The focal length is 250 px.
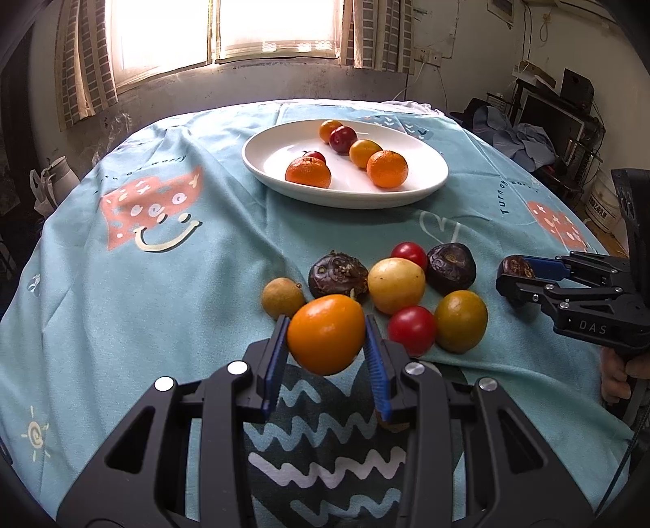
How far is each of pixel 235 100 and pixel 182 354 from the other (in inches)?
43.45

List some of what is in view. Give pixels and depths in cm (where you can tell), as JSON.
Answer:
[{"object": "small brown fruit", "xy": [283, 297], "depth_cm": 14.9}, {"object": "orange fruit", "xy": [326, 334], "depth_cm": 9.7}, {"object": "white oval plate", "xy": [427, 185]}, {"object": "light blue patterned cloth", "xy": [163, 264], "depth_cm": 17.7}]

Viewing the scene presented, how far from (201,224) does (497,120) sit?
133.8 centimetres

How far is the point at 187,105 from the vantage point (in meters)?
0.822

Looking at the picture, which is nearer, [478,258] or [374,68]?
[478,258]

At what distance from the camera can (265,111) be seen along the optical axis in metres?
0.506

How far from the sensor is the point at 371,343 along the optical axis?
0.095 m

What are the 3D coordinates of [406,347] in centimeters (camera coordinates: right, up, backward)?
(4.7, -5.1, -13.1)

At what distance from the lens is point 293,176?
22.3cm

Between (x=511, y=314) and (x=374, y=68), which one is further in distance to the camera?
(x=374, y=68)

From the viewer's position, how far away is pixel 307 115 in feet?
1.600

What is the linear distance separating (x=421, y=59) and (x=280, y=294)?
1373 millimetres

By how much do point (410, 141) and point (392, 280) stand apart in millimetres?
286

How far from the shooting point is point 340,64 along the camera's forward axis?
80.4 cm

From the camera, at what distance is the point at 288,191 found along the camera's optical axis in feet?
0.709

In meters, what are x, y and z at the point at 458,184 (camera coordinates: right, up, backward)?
(0.185, 0.102, -0.299)

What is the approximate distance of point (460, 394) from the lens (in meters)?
0.065

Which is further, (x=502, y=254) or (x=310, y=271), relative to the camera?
(x=502, y=254)
